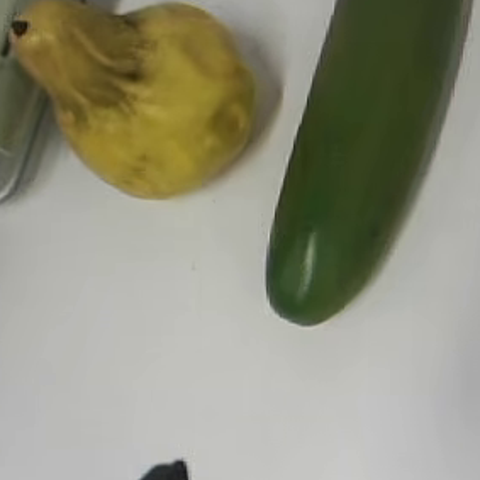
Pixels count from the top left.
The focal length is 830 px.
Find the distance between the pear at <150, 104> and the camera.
290mm
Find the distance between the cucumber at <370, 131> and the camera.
292mm
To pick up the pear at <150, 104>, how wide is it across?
70mm
